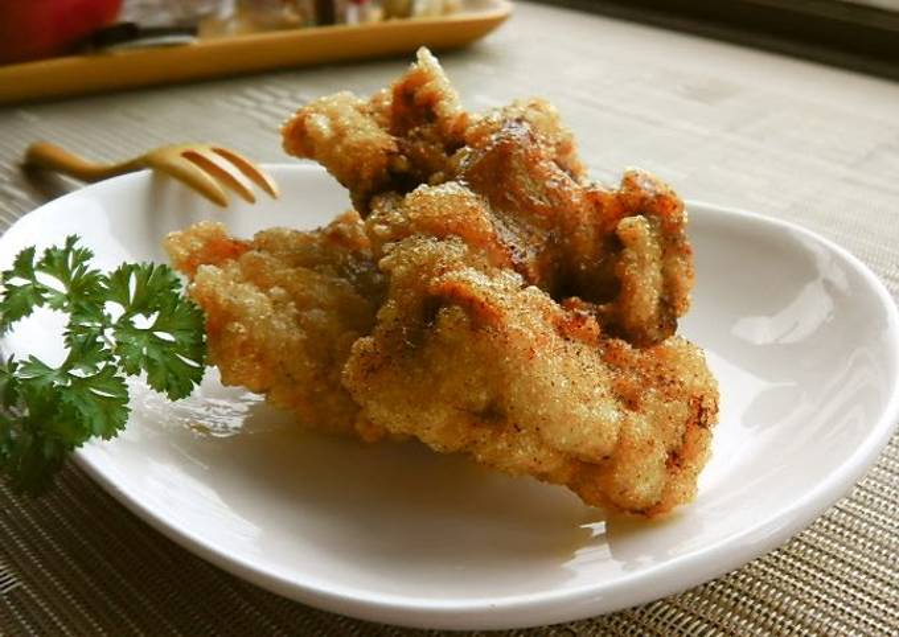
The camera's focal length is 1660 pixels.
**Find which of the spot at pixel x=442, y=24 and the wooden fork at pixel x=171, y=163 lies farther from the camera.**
The spot at pixel x=442, y=24

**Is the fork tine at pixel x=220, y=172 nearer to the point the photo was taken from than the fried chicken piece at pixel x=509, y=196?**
No

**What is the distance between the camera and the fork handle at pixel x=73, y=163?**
472 millimetres

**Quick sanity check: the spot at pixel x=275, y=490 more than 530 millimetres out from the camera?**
No

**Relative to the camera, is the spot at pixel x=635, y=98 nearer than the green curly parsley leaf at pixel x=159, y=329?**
No

